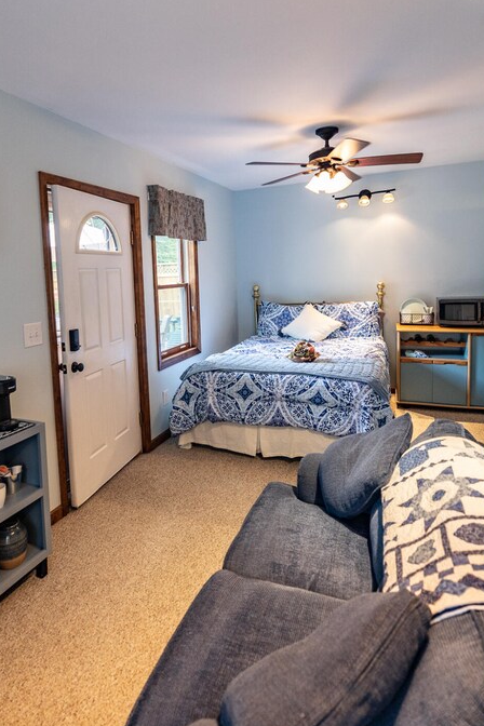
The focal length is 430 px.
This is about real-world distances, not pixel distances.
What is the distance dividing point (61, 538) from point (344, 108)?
10.6 ft

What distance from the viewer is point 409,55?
203 cm

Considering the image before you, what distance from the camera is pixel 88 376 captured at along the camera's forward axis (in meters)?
2.97

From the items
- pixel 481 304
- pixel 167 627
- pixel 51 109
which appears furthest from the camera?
pixel 481 304

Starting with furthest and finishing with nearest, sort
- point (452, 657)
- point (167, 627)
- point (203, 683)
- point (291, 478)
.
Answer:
point (291, 478)
point (167, 627)
point (203, 683)
point (452, 657)

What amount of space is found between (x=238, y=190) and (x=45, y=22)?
3.97m

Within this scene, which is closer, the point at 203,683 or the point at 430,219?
the point at 203,683

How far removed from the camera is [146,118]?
2.71 m

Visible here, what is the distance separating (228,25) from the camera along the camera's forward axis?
1.68 m

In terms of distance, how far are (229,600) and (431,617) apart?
2.19 feet

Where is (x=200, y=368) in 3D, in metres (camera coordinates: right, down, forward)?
(-0.37, 0.02, 3.73)

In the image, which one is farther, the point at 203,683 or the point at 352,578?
the point at 352,578

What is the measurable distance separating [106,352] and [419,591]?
8.36ft

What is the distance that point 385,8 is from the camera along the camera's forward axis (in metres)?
1.62

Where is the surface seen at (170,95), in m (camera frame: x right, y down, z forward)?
(-0.43, -1.60, 2.37)

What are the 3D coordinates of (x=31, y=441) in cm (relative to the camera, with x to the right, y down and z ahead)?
(-110, 39, 228)

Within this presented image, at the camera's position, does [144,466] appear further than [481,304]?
No

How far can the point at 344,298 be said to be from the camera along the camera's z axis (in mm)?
5356

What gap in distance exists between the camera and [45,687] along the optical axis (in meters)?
1.79

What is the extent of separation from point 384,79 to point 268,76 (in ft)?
2.22

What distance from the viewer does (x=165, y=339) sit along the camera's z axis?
13.8ft

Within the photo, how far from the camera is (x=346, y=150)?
288 centimetres

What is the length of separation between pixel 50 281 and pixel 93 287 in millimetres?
380
